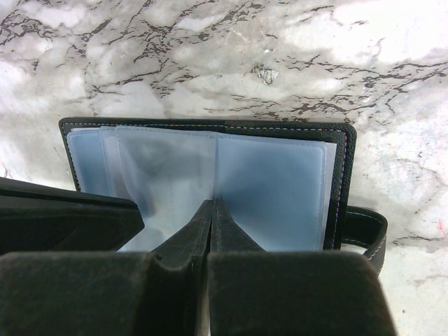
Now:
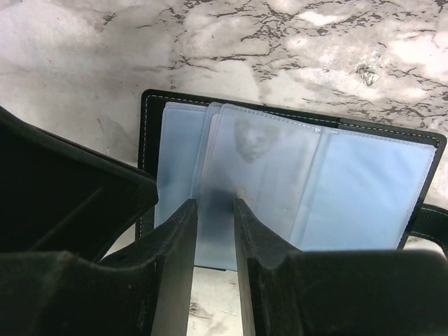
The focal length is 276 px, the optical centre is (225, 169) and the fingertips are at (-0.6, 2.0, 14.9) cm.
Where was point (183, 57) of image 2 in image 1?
[94, 87]
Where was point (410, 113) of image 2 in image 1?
[327, 108]
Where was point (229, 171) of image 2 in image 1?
[138, 186]
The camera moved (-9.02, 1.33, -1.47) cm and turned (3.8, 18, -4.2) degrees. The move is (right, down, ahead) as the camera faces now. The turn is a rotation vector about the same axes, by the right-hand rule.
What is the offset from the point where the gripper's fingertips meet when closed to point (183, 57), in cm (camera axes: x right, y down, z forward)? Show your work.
In image 1: (94, 87)
Lens distortion: small
Corrected for the turn = (94, 87) rotated by (-3.8, -18, 4.2) degrees = (-23, 75)
Disparity in x = -23 - 183 = -206 px
Pixels from centre = -23 - 225 = -248 px
Depth = (focal length * move right - pixels from centre * move ahead) / disparity = (276 * (-9.02) - (-248) * (-1.47)) / (-206) = (-2489.52 - 364.56) / (-206) = -2854.08 / (-206) = 13.9 cm
Right of the camera = (x - centre x) * depth / focal length = (183 - 225) * 13.9 / 276 = -2.1 cm
Down from the camera = (y - centre y) * depth / focal length = (57 - 169) * 13.9 / 276 = -5.6 cm
From the fingertips = (right, down, depth) - fingertips = (-2.1, -5.6, 13.9) - (-0.6, 2.0, 14.9) = (-1.5, -7.6, -1.0) cm
Between the fingers? no
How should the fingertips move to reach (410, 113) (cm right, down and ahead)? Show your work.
In image 1: (327, 108)
Lens distortion: small
Corrected for the turn = (327, 108) rotated by (-3.8, -18, 4.2) degrees = (239, 134)
Disparity in x = 239 - 410 = -171 px
Pixels from centre = 239 - 225 = 14 px
Depth = (focal length * move right - pixels from centre * move ahead) / disparity = (276 * (-9.02) - 14 * (-1.47)) / (-171) = (-2489.52 - (-20.58)) / (-171) = -2468.94 / (-171) = 14.4 cm
Right of the camera: about 9.8 cm
Down from the camera: about -3.0 cm
From the fingertips = (right, down, depth) - fingertips = (9.8, -3.0, 14.4) - (-0.6, 2.0, 14.9) = (10.4, -5.0, -0.5) cm
Between the fingers? no
